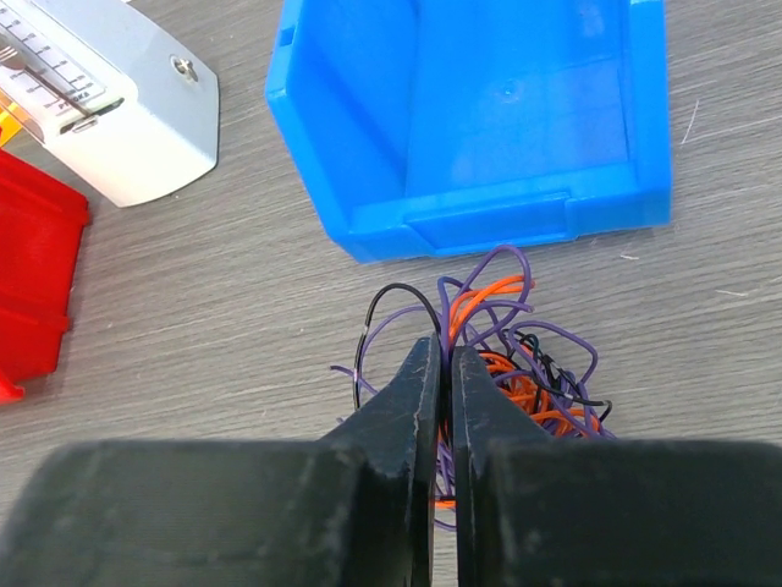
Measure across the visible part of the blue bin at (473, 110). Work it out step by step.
True span ~ 15.2 cm
Opposite edges: (281, 130), (667, 130)
Span in the image = 667 - 281 = 386 px
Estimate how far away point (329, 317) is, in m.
0.299
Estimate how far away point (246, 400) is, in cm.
29.7
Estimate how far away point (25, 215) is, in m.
0.358
